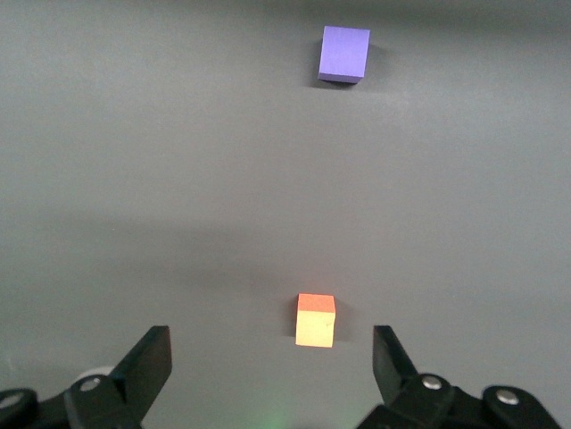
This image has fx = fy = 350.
What's your best estimate of how long the orange block located at (316, 308) is? Answer in centimetres. Just the number.
8
Judging by the image, how wide do you think the orange block located at (316, 308) is? Answer in centimetres. Just the number.
6
Can you tell me which is farther away, the orange block located at (316, 308) or the purple block located at (345, 45)?
orange block
